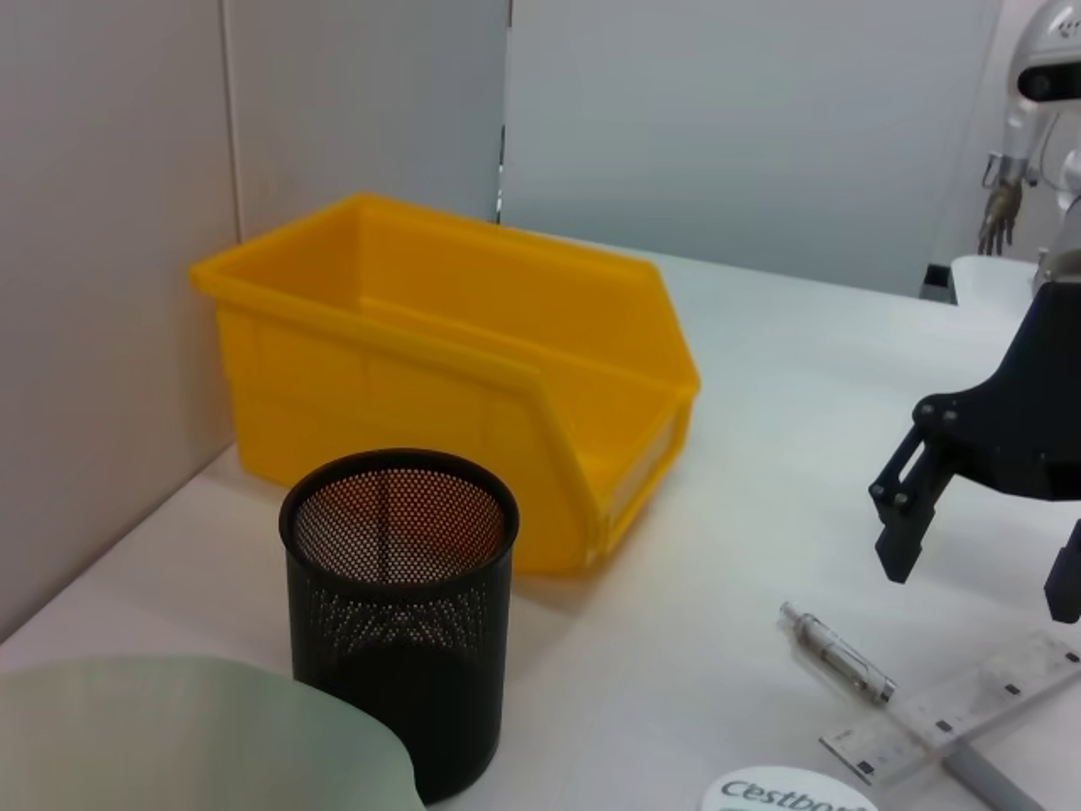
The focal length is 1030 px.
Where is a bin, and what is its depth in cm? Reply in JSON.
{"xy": [321, 353], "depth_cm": 47.6}
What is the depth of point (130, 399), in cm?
48.6
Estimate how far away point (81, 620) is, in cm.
45.3
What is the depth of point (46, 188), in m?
0.406
